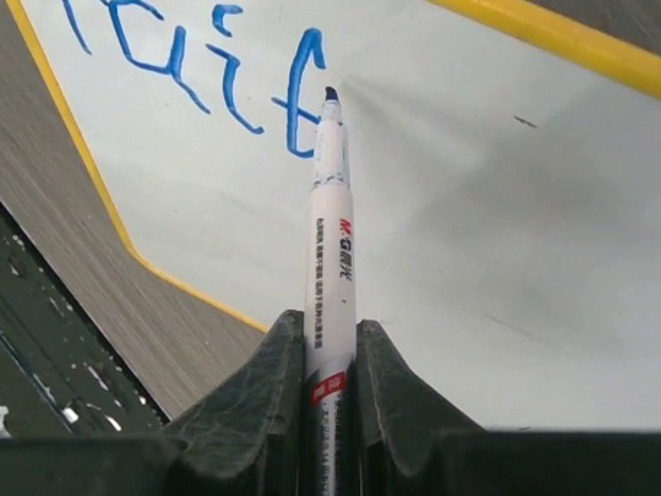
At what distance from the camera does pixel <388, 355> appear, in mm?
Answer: ~114 mm.
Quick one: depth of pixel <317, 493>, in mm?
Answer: ~100 mm.
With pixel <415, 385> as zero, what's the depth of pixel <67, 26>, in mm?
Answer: ~116 mm.
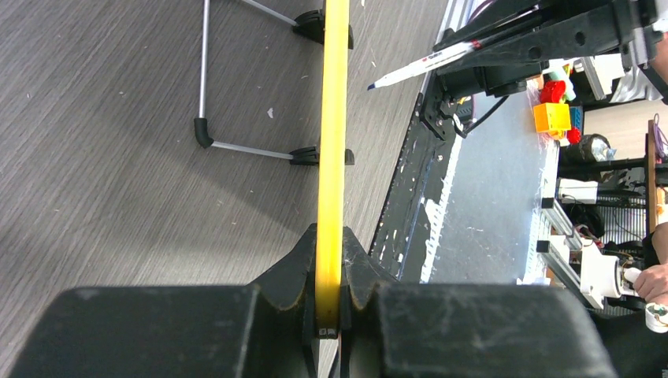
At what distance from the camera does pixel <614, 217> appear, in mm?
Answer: ~3304 mm.
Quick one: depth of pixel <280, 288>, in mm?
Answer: ~80 mm.
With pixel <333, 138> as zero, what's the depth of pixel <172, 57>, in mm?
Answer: ~195 mm.
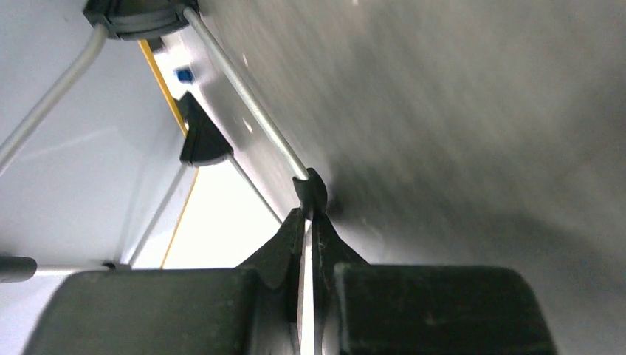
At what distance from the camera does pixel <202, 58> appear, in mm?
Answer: ~208 mm.
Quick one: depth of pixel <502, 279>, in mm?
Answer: ~34 mm.
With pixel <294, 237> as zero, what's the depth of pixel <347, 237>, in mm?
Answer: ~45 mm.
